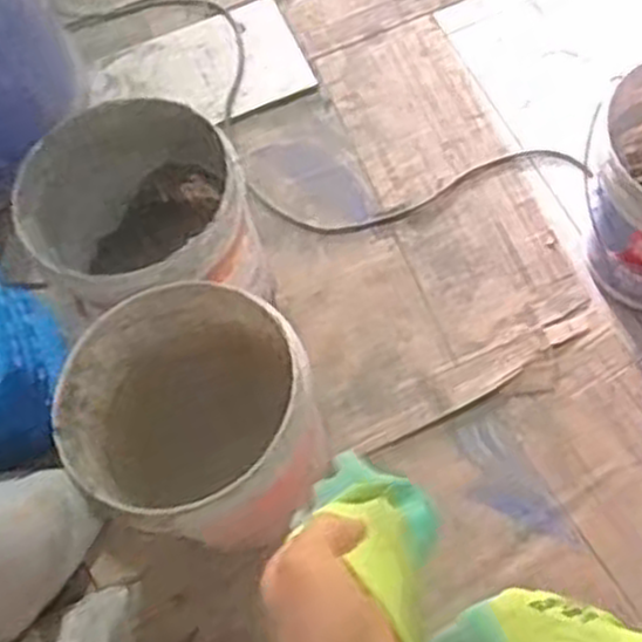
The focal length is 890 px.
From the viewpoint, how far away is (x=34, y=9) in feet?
5.192

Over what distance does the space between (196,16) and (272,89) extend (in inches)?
9.39

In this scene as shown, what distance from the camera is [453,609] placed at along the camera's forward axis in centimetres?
133.3

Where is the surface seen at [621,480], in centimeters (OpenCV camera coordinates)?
(45.9, 24.2, 133.3)

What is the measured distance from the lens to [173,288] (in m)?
1.249

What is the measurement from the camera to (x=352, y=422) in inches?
57.29

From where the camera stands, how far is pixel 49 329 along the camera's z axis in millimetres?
1580

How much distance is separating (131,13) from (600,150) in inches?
40.72

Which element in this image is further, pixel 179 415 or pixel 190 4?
pixel 190 4

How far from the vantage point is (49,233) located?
4.842 ft

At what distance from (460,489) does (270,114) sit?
780 mm

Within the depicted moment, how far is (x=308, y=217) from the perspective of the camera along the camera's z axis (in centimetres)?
159.5

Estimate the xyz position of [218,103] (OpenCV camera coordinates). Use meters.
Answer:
(-0.184, -0.411, 1.700)

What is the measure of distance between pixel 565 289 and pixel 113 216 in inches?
29.47

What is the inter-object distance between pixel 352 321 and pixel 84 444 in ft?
1.613

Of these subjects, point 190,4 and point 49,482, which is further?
point 190,4

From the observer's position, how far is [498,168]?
1.591 m

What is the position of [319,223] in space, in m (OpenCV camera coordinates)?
(0.003, -0.177, 1.592)

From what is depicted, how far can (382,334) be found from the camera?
151.3 centimetres

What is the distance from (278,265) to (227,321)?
1.031 feet
